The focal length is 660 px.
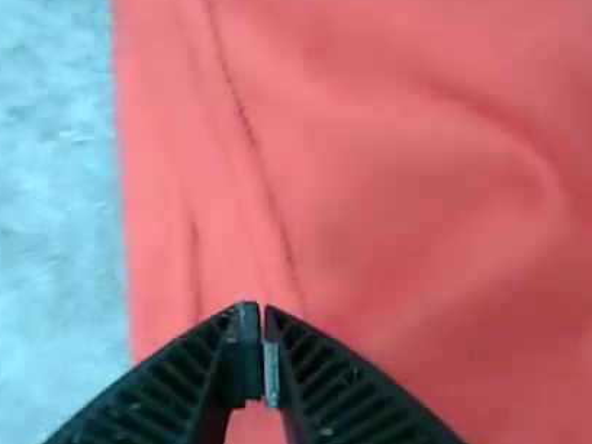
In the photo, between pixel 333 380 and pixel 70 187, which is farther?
pixel 70 187

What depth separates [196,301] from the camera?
0.154 m

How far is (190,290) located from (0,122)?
0.202 ft

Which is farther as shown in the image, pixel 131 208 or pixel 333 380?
pixel 131 208

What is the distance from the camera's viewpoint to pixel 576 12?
13.8cm

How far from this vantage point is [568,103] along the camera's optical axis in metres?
0.141

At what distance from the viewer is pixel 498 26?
0.140m

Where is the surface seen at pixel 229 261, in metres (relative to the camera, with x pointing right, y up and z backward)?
(-0.015, -0.009, -0.151)

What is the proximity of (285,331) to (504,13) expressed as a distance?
0.081m

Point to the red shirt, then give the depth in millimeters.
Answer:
(449, 164), 142 millimeters

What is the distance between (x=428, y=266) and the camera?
14.6 cm

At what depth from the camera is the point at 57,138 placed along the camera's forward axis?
0.159 metres

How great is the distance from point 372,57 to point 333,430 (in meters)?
0.082

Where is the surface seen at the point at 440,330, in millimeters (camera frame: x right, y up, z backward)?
(32, -24, -147)

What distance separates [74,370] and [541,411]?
116mm

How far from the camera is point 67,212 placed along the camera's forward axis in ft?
0.536

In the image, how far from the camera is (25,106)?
0.157 metres
